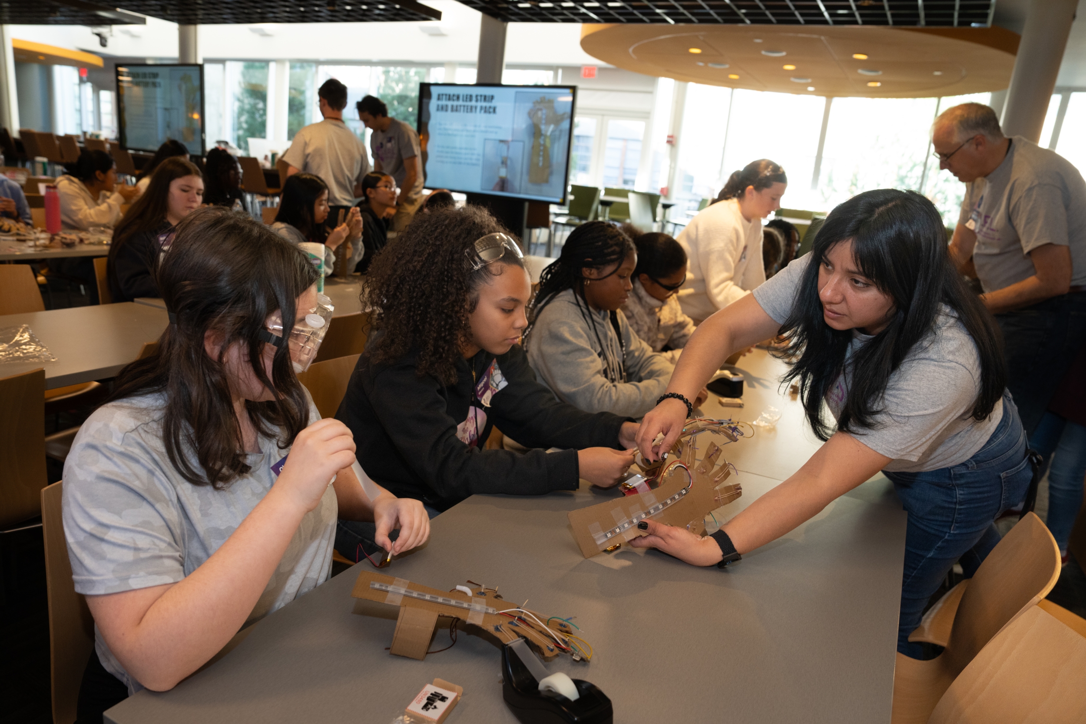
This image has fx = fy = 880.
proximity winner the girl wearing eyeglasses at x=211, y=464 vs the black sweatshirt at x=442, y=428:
The girl wearing eyeglasses.
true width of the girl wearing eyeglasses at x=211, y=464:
48 centimetres.
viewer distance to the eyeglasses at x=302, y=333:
124 centimetres.
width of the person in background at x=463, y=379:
37 centimetres.
